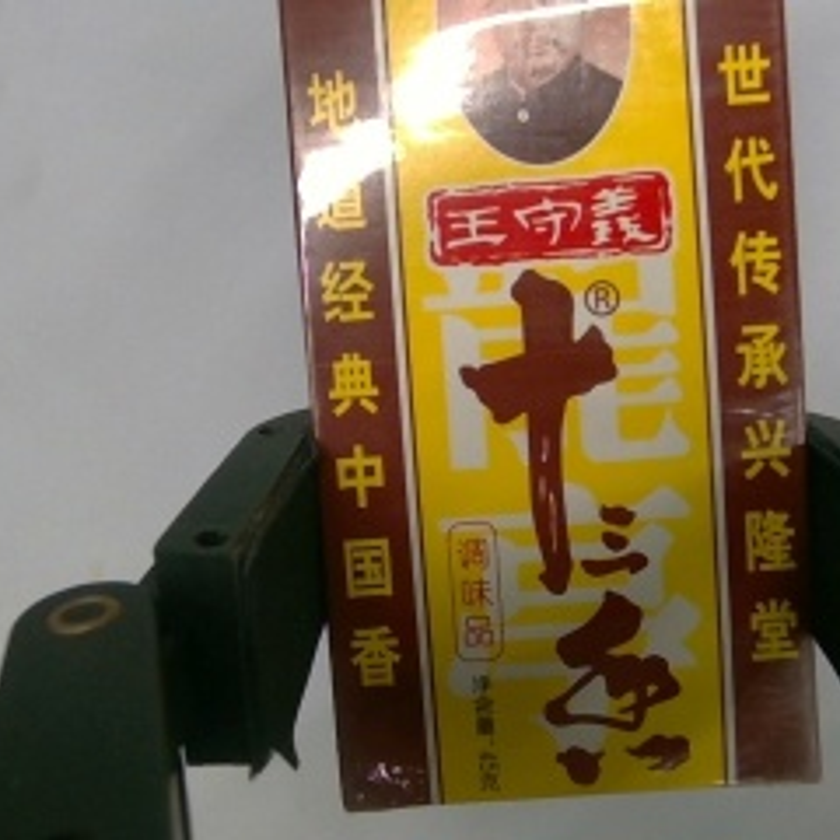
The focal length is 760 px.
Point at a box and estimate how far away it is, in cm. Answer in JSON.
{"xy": [544, 194], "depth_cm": 8.1}
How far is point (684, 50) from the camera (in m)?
0.080
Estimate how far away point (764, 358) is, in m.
0.080
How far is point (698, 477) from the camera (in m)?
0.081
